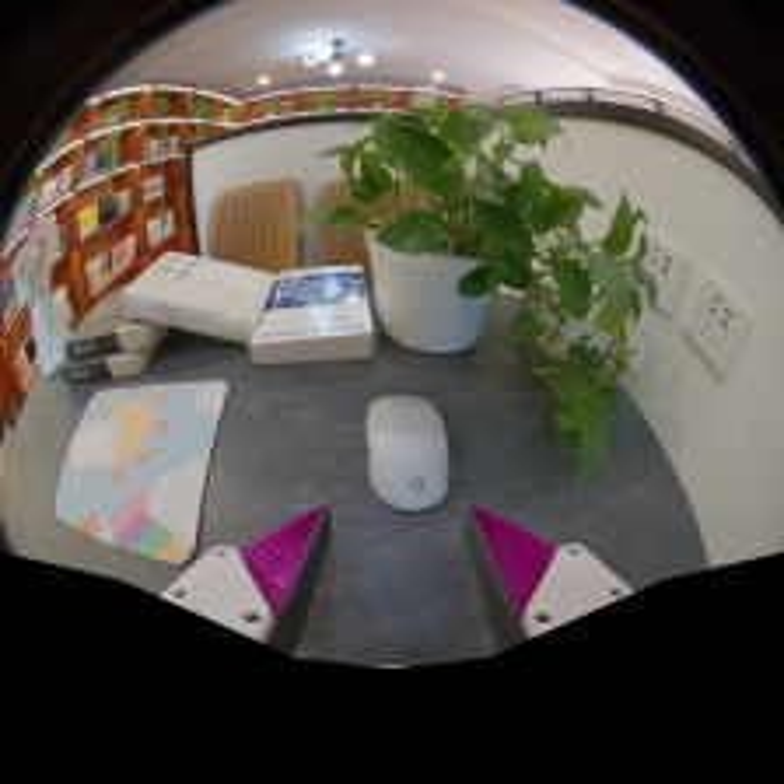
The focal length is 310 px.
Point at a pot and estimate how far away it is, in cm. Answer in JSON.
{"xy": [432, 299], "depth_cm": 30.0}
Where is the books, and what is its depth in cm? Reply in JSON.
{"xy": [316, 316], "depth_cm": 35.0}
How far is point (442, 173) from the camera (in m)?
0.143
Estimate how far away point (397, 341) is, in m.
0.365
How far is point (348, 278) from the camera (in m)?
0.434
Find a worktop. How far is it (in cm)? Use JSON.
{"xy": [299, 474], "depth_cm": 23.4}
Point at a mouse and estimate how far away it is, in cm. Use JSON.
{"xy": [407, 449], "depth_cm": 21.8}
